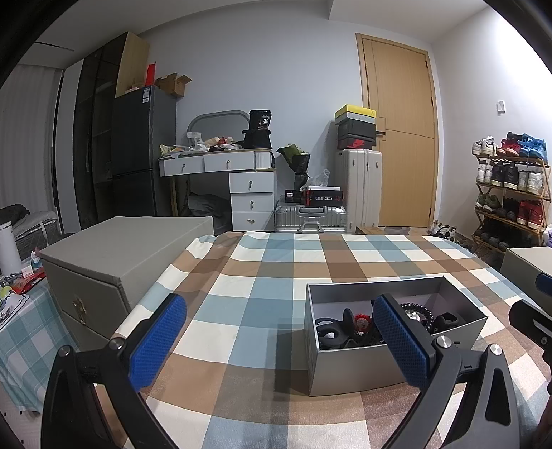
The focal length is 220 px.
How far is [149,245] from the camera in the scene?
0.379 metres

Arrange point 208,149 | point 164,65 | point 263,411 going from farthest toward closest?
point 164,65 → point 208,149 → point 263,411

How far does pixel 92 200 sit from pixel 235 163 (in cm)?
171.2

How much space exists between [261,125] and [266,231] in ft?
2.688

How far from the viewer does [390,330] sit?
82 mm

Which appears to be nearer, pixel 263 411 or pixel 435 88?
pixel 263 411

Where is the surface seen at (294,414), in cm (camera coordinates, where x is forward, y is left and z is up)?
(12.9, -1.5, -15.3)

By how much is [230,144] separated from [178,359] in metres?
1.758

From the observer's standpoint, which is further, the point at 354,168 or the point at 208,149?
the point at 208,149

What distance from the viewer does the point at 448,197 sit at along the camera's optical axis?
180.3 cm

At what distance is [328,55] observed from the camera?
1679 millimetres

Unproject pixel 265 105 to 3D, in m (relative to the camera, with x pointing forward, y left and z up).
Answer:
(1.862, 0.103, 1.125)

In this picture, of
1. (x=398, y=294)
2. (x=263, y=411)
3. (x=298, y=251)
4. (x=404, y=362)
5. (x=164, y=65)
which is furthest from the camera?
(x=164, y=65)

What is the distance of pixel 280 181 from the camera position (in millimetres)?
1989

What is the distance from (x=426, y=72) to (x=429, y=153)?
1000 millimetres

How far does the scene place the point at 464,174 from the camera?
4.957ft

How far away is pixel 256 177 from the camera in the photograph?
160.7cm

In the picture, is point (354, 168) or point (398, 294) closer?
point (398, 294)

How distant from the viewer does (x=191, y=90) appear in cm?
184.1

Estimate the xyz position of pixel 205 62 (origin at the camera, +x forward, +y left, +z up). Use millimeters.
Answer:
(1751, 734, 1690)

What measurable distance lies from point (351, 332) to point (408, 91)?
8.268 ft

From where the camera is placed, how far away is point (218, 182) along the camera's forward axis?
6.663 feet

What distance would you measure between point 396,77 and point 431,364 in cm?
258.6
